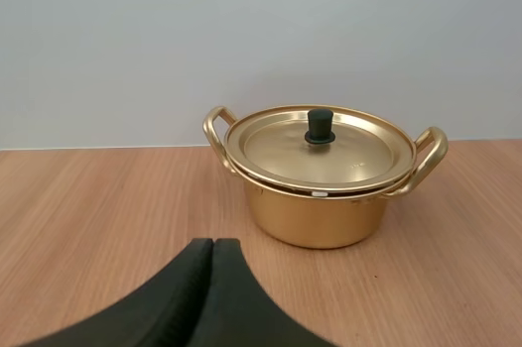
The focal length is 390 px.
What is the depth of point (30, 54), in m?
0.440
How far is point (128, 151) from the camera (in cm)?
49.8
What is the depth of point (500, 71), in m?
0.469
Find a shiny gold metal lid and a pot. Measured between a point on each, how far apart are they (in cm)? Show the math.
Shiny gold metal lid: at (330, 149), depth ≈ 33.4 cm
Pot: at (322, 169), depth ≈ 30.9 cm
Gap across the image ≈ 2.0 cm
Depth gap = 33.4 - 30.9 = 2.5 cm
Distance = √(gap across the image² + depth gap²) = √(2.0² + 2.5²) = 3.2 cm
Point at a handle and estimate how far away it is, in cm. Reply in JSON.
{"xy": [220, 111], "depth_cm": 38.0}
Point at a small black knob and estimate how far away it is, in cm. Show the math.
Location: (320, 118)
Edges: (320, 109), (320, 144)
Span in the image = 144 - 109 = 35 px
Physical span ≈ 3.0 cm
Distance from the camera = focal length · physical span / span in the image = 390 · 3.0 / 35 = 33.4 cm
